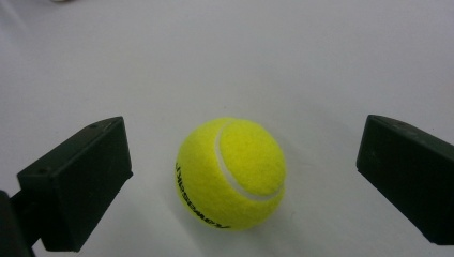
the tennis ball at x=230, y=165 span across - 2.4 inches.
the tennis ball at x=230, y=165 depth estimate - 4.5 inches.
